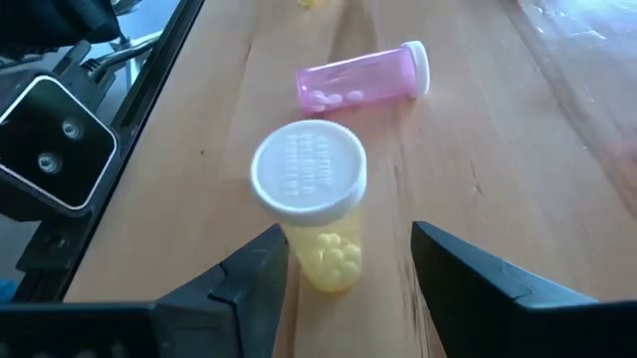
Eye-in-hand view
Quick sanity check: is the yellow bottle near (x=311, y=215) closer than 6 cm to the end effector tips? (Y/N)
Y
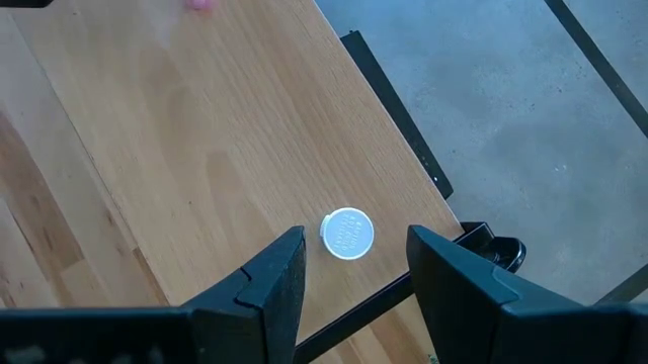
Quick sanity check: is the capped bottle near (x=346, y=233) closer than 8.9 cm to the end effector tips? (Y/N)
Y
